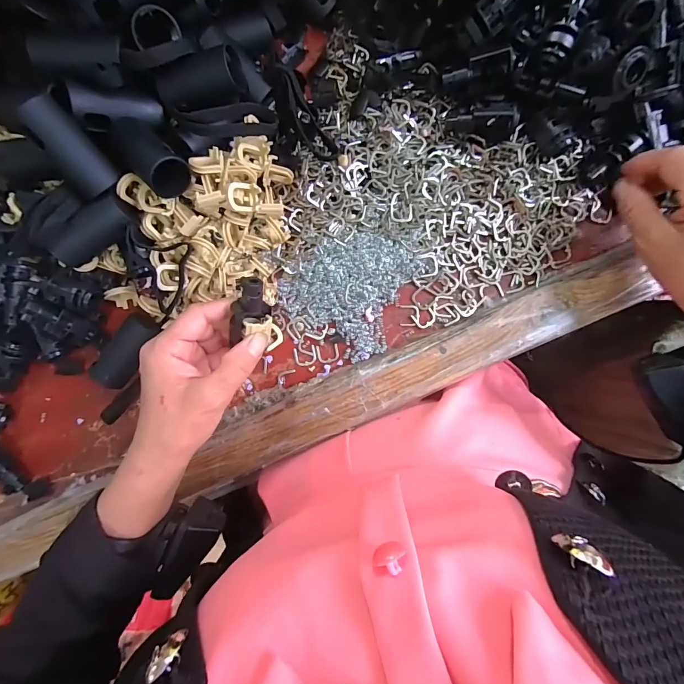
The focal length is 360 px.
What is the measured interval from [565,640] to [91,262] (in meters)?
0.36

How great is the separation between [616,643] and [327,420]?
0.21 metres

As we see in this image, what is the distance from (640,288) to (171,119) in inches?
15.68

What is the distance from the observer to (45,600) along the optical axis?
0.726ft

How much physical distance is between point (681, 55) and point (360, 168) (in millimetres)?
234

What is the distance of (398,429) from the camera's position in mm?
289

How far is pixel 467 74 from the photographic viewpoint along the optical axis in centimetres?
27.1

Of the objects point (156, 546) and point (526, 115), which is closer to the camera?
point (156, 546)

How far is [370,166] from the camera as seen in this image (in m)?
0.30

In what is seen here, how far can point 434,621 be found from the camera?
0.431 feet

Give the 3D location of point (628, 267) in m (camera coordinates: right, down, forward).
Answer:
(0.237, -0.063, 0.299)

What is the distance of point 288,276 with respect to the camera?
1.021ft

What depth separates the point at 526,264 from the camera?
1.020 ft

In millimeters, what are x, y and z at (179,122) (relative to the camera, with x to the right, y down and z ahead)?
(-126, -170, 264)

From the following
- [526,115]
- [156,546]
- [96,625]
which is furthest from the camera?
[526,115]

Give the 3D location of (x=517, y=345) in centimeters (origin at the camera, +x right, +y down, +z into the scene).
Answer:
(14.6, 0.2, 30.0)

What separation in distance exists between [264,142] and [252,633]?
30.9cm

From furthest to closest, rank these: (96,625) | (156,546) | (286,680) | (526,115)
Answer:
(526,115) > (156,546) > (96,625) > (286,680)

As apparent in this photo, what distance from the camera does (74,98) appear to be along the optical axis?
230 millimetres

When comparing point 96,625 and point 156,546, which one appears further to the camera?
point 156,546

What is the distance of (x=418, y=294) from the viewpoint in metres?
0.31

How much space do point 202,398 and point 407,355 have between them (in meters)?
0.17

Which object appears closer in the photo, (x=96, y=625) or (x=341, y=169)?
(x=96, y=625)
